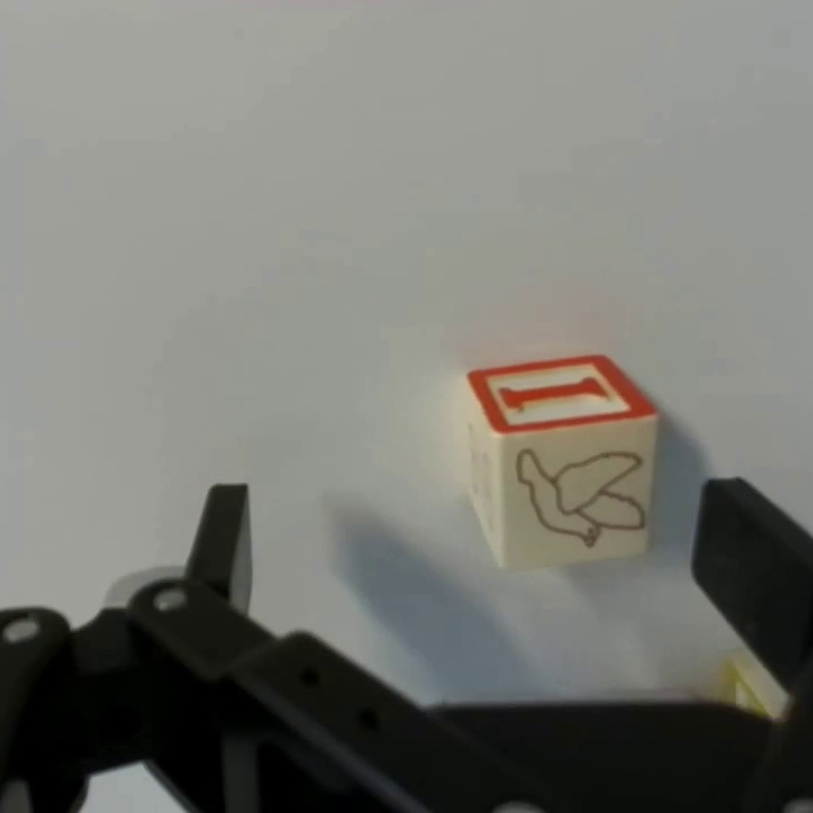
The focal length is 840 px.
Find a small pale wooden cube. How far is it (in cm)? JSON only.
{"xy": [561, 416], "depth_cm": 14.7}
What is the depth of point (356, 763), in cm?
7.9
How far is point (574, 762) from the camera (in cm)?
8.6
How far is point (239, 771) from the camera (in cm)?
9.7
